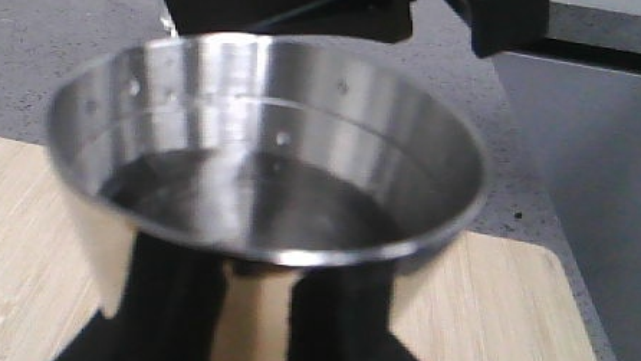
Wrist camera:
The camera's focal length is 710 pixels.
Depth to the jigger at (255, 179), please. Answer: Approx. 107 millimeters
how much do we shift the wrist sideways to center the fingers on the jigger Answer: Right: 3 millimeters
How far is the jigger from the tool's pointing line, up or down, in the wrist camera image? Answer: Up: 26 millimeters
